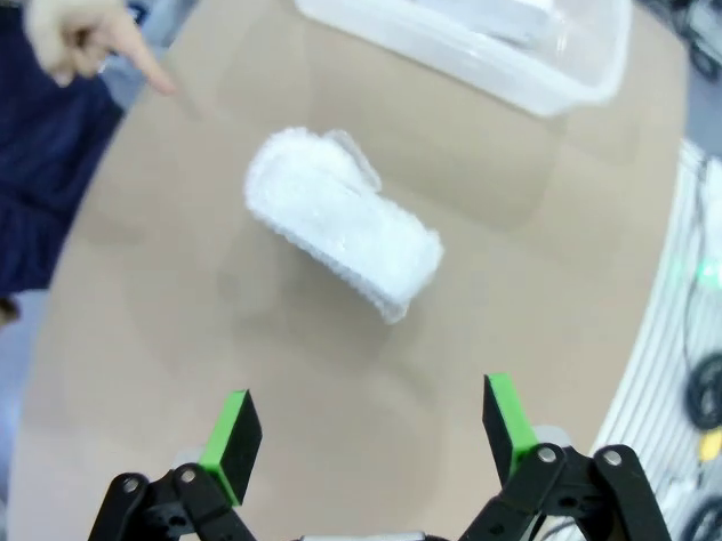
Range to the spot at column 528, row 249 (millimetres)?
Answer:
Roughly 379 millimetres.
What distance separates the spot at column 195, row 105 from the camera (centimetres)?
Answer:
I'd say 36.8 centimetres.
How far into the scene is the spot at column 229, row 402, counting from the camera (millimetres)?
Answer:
The camera is 129 millimetres from the spot at column 229, row 402.
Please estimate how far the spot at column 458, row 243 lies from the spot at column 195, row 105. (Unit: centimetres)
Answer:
About 28.9 centimetres apart.
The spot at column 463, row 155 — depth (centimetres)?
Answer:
Estimated at 38.0 centimetres.
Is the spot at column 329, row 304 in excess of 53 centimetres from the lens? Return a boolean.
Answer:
False
